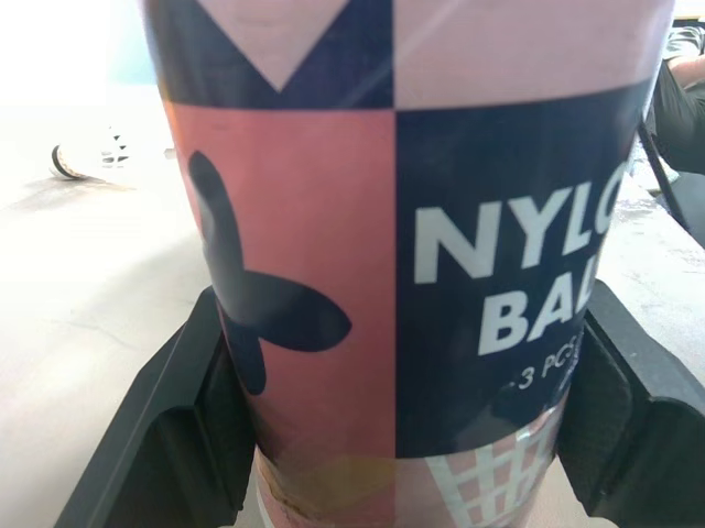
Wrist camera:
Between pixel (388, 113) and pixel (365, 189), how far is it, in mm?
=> roughly 8 millimetres
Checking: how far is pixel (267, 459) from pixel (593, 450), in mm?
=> roughly 50 millimetres
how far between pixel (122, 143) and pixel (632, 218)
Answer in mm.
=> roughly 307 millimetres
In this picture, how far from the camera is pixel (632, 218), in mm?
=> roughly 224 millimetres
